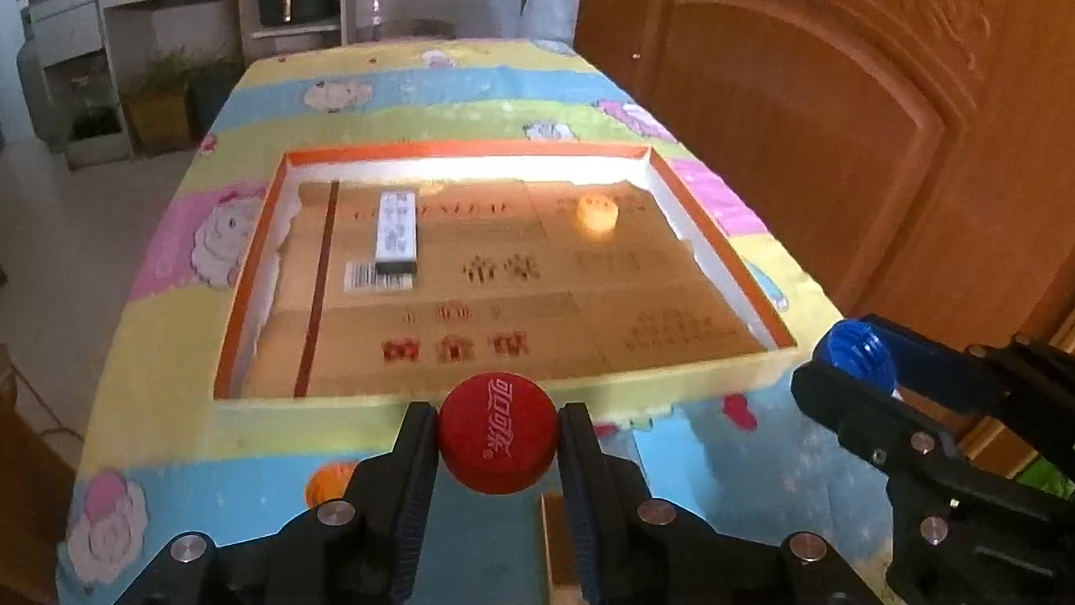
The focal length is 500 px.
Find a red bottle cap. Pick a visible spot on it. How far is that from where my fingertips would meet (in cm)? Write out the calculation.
Where the fingertips would meet: pixel (501, 417), depth ≈ 13.1 cm
Red bottle cap: pixel (498, 425), depth ≈ 11.5 cm
Ahead = object depth − fingertip depth = 11.5 − 13.1 = -1.6 cm
Right of the fingertips ≈ -0.1 cm
Down from the fingertips ≈ -0.2 cm
Total distance = √(ahead² + right² + down²) = √((-1.6)² + (-0.1)² + (-0.2)²) = 1.6 cm
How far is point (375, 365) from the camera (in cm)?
23.9
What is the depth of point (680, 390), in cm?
24.0
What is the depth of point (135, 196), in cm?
126.9
